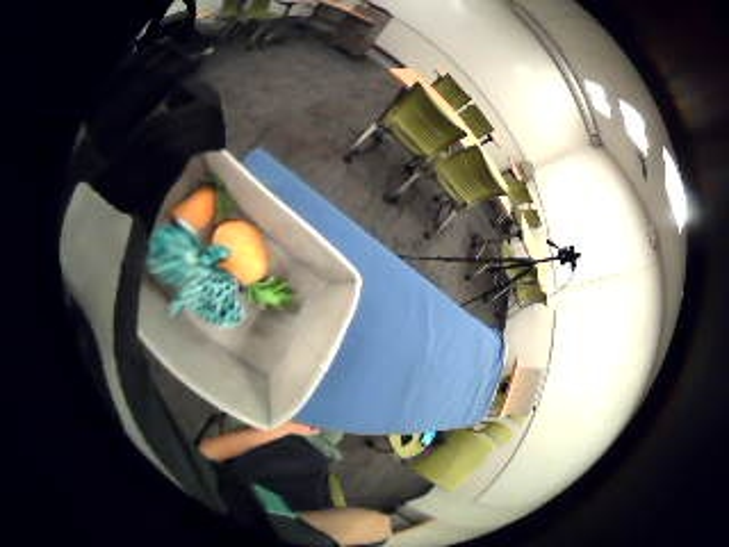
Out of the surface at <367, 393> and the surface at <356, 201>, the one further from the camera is the surface at <356, 201>.
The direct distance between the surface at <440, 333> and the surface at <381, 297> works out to 206 millimeters.
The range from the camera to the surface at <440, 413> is 377 millimeters.
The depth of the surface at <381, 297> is 360 millimeters.
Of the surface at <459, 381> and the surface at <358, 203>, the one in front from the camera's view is the surface at <459, 381>.
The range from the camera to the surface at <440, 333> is 414 millimeters.
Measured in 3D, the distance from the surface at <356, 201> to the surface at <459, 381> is 1181 millimeters.
